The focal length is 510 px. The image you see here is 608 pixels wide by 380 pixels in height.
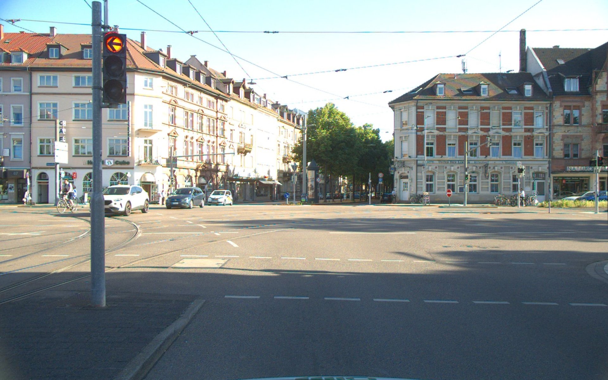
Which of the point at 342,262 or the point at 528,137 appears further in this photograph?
the point at 528,137

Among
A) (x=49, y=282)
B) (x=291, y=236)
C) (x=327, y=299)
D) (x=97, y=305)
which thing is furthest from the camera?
(x=291, y=236)

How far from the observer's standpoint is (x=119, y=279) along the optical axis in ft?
26.0

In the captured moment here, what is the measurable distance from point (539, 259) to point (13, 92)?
2381 inches

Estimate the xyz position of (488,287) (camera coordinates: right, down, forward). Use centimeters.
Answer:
(282, 150, 802)

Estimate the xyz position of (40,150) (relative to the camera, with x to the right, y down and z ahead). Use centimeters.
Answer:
(-3000, -385, 5713)

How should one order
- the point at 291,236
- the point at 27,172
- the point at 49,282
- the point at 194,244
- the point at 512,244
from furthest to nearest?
1. the point at 27,172
2. the point at 291,236
3. the point at 512,244
4. the point at 194,244
5. the point at 49,282

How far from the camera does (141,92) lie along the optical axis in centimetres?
5732

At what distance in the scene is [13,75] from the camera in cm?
5694

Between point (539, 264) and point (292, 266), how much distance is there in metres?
5.14

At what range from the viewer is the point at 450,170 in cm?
5805

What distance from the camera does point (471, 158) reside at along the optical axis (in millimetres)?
57732

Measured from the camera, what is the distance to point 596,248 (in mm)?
13401

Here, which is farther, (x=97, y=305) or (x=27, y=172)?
(x=27, y=172)

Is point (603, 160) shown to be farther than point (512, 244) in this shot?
Yes

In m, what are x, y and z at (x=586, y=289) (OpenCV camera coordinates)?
(4.38, 1.54, 8.07)

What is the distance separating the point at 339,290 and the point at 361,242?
642cm

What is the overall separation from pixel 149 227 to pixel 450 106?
46.4 m

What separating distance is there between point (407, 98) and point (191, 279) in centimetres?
5376

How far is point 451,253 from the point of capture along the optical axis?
11977 mm

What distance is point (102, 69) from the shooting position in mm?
6138

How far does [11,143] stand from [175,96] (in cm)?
1865

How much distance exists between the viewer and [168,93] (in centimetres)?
6031
